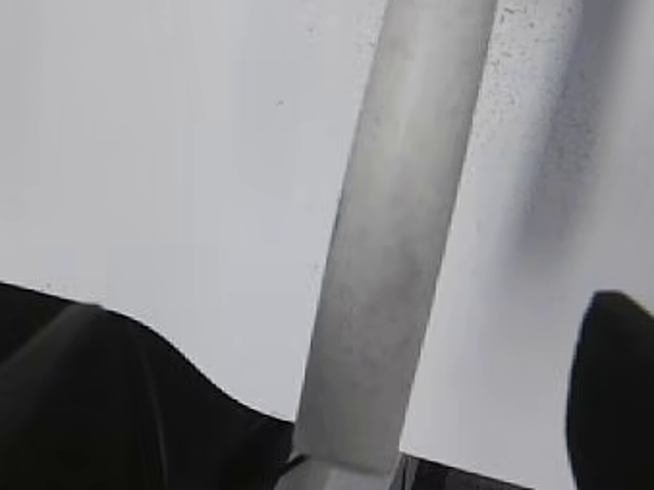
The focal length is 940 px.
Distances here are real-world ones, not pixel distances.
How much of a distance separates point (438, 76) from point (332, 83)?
0.511 feet

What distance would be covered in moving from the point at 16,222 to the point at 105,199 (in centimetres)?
3.5

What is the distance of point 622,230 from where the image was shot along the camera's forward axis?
293mm

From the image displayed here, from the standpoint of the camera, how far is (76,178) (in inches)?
12.77

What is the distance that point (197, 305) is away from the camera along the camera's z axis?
33.3 cm

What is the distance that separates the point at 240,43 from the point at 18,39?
75 millimetres

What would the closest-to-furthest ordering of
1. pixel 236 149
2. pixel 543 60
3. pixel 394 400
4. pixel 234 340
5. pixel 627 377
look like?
pixel 627 377 < pixel 394 400 < pixel 543 60 < pixel 236 149 < pixel 234 340

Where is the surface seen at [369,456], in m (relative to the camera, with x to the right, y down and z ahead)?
(0.007, 0.036, 0.163)

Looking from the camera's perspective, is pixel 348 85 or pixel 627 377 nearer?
pixel 627 377

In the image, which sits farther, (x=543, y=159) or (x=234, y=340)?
(x=234, y=340)

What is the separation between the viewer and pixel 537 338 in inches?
12.30

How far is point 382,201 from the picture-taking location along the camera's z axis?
147 mm

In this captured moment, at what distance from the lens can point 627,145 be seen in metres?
0.283

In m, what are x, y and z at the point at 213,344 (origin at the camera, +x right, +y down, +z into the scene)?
(-0.040, 0.035, 0.338)

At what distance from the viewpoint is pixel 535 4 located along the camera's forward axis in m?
0.273

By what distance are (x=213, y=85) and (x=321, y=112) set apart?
1.42 inches

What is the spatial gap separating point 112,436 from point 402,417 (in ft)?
0.203

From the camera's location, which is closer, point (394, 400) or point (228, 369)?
point (394, 400)

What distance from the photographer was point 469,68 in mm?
143

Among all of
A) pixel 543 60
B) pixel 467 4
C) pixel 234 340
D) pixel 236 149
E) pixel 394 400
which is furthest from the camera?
pixel 234 340

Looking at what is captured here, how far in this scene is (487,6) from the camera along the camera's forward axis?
142mm

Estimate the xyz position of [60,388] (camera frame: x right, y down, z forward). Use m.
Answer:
(-0.027, 0.015, 0.100)

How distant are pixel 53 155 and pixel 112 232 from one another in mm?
33
